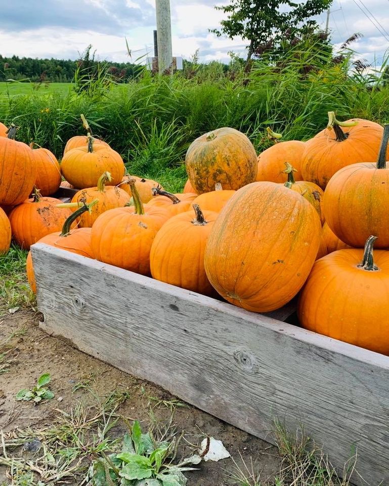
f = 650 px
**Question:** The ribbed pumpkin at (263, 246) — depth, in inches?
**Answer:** 57.6 inches.

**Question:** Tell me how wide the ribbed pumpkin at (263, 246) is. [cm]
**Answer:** 29.0 centimeters, roughly.

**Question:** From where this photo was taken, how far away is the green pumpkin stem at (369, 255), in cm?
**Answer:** The green pumpkin stem at (369, 255) sits about 151.2 centimeters away.

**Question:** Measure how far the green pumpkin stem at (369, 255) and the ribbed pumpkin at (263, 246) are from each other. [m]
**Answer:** Estimated: 0.255 meters.

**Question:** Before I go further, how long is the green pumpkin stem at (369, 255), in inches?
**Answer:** About 3.2 inches.

